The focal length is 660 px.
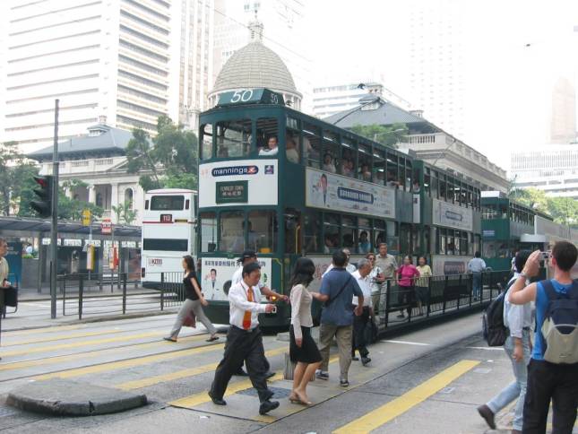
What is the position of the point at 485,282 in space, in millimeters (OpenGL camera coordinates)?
(6241, -2066, -20938)

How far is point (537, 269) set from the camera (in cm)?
520

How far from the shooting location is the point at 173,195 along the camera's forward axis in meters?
25.8

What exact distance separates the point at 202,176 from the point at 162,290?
7029 mm

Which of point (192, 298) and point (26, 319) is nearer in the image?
point (192, 298)

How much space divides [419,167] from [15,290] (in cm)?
1319

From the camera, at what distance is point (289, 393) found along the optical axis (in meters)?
8.12

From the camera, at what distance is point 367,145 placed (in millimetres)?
16812

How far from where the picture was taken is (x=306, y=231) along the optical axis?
1388 cm

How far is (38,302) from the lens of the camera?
76.4 ft

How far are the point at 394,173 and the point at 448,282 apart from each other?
340cm

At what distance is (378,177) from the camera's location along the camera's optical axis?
1736cm

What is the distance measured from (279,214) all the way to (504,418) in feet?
22.9

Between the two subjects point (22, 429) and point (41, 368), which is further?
point (41, 368)

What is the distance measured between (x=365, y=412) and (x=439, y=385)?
6.23ft

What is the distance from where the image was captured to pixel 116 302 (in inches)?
826

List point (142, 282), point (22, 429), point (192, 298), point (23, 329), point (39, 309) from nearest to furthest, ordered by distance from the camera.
point (22, 429)
point (192, 298)
point (23, 329)
point (39, 309)
point (142, 282)

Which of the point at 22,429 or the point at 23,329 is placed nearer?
the point at 22,429

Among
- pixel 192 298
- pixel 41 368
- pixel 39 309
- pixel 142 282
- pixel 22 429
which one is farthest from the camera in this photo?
pixel 142 282

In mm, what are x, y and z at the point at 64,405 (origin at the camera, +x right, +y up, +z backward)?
(-2329, -1961, -6844)

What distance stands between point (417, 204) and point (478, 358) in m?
9.32

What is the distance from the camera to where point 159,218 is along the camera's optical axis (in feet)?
85.0

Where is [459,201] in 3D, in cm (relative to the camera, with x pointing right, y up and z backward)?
(626, 58, -2422)
